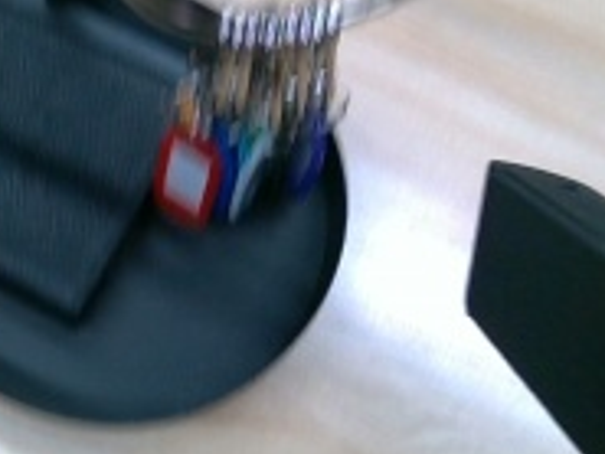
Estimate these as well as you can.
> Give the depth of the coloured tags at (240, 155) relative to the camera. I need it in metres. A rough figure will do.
about 0.24 m
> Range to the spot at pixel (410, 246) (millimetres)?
about 274 mm
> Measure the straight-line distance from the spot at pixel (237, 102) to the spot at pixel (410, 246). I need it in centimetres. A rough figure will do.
about 9 cm
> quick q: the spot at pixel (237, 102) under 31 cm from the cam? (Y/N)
Y
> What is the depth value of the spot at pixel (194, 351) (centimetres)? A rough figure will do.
about 24 cm
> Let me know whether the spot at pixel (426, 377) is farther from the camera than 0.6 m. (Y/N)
N
